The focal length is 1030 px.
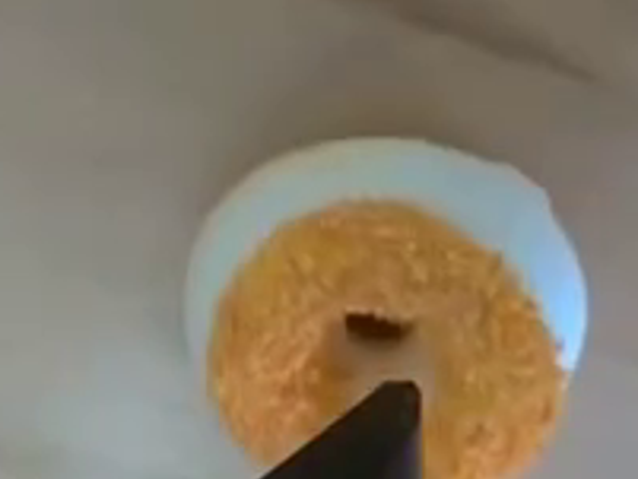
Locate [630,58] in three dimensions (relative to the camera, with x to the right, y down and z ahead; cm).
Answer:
(3.9, -2.3, 12.4)

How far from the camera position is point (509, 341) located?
11.7cm

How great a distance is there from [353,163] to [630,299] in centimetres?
4.6

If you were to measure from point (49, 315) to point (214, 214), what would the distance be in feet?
0.10

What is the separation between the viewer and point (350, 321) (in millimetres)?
123

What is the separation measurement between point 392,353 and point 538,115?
35 mm

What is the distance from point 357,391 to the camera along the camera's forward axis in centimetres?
12.5

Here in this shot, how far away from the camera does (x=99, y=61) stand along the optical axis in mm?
130

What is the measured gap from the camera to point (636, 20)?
0.398 feet

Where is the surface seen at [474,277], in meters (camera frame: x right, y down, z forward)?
(0.018, 0.004, 0.114)

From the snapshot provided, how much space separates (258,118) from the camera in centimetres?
13.2

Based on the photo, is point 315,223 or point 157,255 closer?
point 315,223

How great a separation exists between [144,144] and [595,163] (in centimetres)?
5.7

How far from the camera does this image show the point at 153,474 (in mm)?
162

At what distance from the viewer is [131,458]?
0.526 feet

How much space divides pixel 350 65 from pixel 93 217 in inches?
1.56

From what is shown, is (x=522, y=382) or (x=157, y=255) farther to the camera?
(x=157, y=255)

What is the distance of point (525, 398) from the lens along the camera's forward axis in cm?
12.1

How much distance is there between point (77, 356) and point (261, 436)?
0.04 metres

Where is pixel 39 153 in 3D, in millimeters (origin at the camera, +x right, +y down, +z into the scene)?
(-34, -11, 136)
